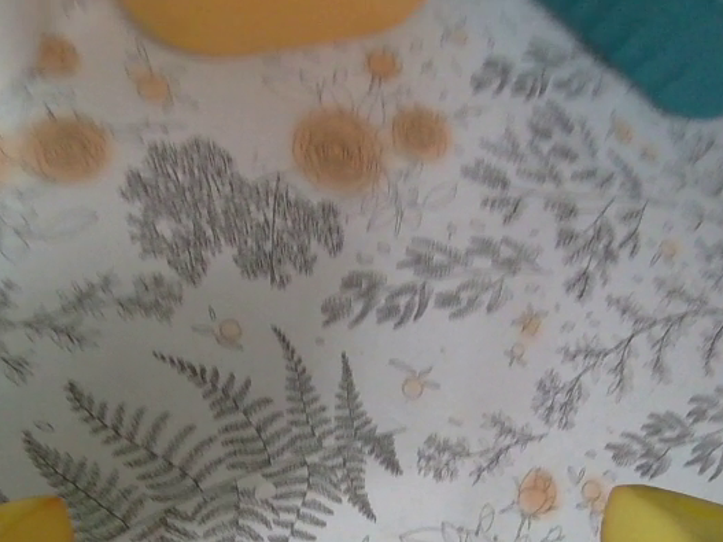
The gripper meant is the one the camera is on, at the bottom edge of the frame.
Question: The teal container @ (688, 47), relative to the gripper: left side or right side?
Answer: right

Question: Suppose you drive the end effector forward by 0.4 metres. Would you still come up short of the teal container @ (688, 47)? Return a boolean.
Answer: false

